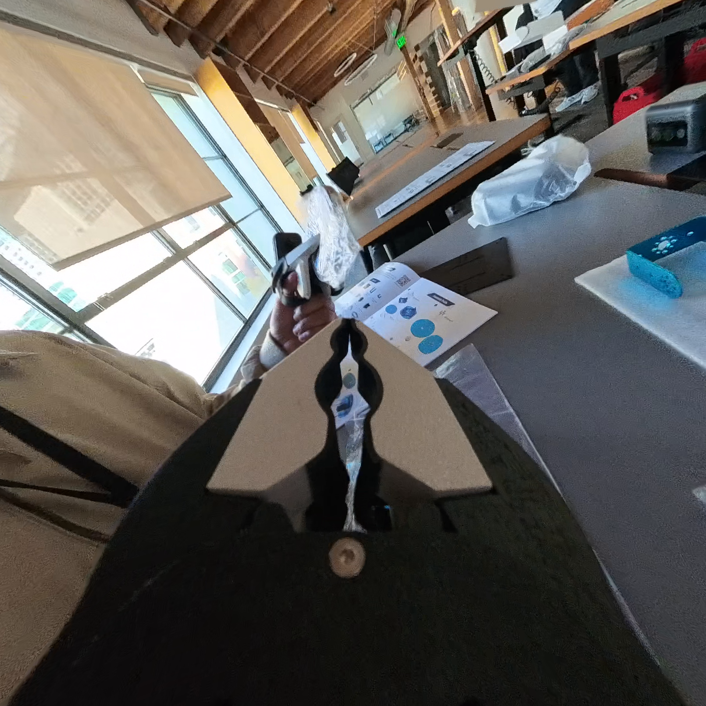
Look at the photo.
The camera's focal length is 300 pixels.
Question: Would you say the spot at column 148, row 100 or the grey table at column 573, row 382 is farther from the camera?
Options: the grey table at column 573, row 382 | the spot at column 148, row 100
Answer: the spot at column 148, row 100

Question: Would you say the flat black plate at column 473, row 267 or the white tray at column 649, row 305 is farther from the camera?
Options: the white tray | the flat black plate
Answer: the flat black plate

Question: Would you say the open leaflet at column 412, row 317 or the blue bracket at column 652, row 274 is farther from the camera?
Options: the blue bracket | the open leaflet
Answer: the open leaflet

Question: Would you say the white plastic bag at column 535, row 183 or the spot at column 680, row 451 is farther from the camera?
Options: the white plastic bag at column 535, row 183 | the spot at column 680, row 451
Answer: the white plastic bag at column 535, row 183

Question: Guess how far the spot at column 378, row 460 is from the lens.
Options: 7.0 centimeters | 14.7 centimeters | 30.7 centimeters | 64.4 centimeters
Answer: 7.0 centimeters

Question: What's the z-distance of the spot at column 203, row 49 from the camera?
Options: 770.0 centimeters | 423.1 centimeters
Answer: 423.1 centimeters

